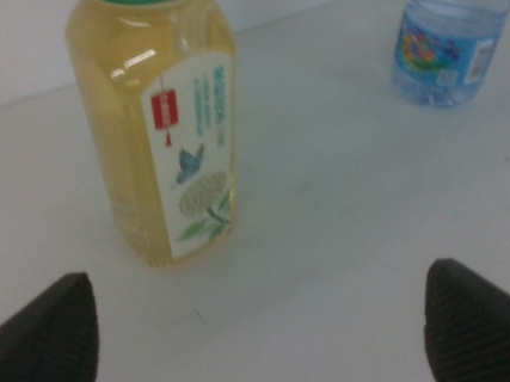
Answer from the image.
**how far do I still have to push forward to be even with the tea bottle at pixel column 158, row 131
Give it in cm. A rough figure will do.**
12 centimetres from the fingertips.

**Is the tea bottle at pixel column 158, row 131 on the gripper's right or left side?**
Pretty sure it's left.

